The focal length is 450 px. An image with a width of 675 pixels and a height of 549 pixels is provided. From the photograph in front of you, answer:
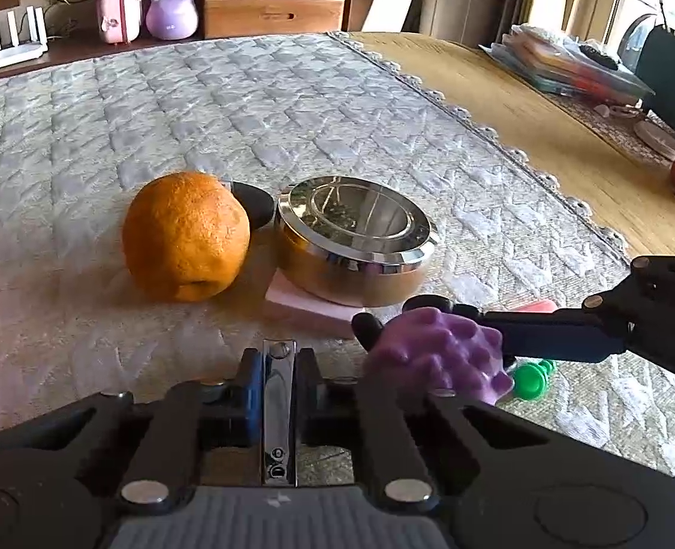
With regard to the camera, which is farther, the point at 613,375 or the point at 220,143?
the point at 220,143

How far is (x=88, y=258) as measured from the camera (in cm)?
19.9

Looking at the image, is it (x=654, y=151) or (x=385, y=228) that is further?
(x=654, y=151)

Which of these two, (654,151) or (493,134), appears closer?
(493,134)

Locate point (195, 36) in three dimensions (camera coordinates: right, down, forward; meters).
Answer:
(-0.475, -0.828, 1.347)

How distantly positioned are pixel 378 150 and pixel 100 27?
4.561ft

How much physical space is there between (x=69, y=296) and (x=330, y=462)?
0.14 meters

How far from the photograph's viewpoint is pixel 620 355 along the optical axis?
0.21m

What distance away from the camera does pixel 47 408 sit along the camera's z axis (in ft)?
0.47

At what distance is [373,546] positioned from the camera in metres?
0.05

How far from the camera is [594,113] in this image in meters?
0.48

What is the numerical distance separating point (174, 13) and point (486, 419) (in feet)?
5.10

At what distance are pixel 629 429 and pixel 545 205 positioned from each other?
0.17m

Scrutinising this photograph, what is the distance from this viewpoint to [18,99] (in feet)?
0.96

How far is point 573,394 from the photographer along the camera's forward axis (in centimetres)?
18.7

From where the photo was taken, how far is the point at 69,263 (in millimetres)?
195

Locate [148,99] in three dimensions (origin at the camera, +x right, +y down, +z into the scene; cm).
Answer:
(-15.0, -14.1, 32.0)

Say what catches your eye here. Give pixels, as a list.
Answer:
- clipper (279,414)
